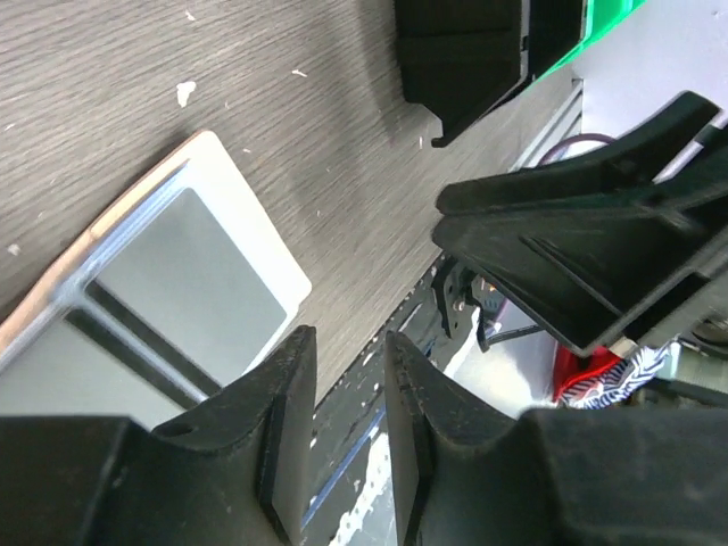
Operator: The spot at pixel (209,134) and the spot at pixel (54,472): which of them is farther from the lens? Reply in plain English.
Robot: Seen from the camera, of the spot at pixel (209,134) and the spot at pixel (54,472) the further one is the spot at pixel (209,134).
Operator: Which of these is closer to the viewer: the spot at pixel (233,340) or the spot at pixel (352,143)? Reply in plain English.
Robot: Of the spot at pixel (233,340) and the spot at pixel (352,143), the shallower in depth is the spot at pixel (233,340).
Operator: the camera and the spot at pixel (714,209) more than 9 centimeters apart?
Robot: yes
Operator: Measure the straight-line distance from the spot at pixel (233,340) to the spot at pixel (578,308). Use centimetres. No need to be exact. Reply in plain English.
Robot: Straight-line distance, the spot at pixel (233,340) to the spot at pixel (578,308): 15 centimeters.
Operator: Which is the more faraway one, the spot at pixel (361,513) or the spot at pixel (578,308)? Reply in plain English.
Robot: Looking at the spot at pixel (361,513) and the spot at pixel (578,308), the one further back is the spot at pixel (361,513).
